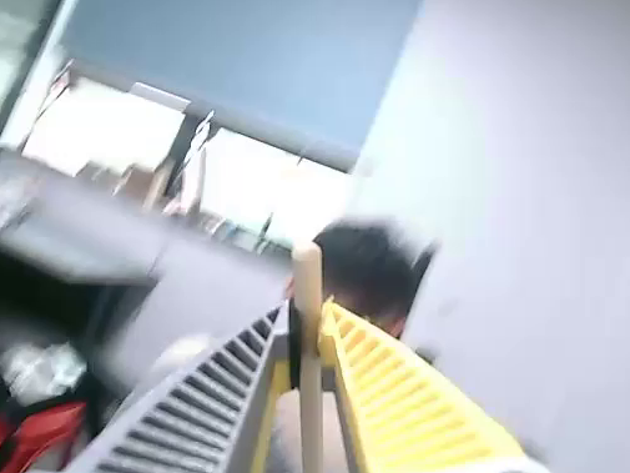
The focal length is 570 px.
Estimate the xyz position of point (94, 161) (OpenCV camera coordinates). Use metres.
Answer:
(-0.894, -0.304, 2.324)

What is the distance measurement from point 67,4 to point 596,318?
7.763 ft

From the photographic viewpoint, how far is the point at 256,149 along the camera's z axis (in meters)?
2.156

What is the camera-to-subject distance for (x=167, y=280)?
217.5cm

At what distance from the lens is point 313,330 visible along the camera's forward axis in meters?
0.129

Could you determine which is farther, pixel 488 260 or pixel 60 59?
pixel 60 59

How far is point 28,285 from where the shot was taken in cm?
183.6

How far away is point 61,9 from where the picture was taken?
7.851 feet

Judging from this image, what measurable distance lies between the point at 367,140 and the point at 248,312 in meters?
0.750

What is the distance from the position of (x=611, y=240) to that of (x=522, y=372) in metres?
0.488

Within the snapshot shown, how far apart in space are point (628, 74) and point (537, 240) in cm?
61.7

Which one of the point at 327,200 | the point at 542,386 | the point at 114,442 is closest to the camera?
the point at 114,442

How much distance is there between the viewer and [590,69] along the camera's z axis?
5.979ft

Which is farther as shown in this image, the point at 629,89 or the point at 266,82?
the point at 266,82

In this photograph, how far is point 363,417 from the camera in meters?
0.093

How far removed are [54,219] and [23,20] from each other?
79.8cm

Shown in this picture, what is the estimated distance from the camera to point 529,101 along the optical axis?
1.863 metres

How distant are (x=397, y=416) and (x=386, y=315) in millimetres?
636

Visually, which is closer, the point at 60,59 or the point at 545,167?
the point at 545,167

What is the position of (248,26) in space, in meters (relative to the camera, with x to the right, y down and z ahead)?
(-0.261, -0.827, 2.216)

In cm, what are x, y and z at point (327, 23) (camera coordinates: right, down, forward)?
(4.7, -81.1, 212.5)

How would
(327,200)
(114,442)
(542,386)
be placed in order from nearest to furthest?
(114,442) < (542,386) < (327,200)

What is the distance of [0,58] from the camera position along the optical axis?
2.245 m
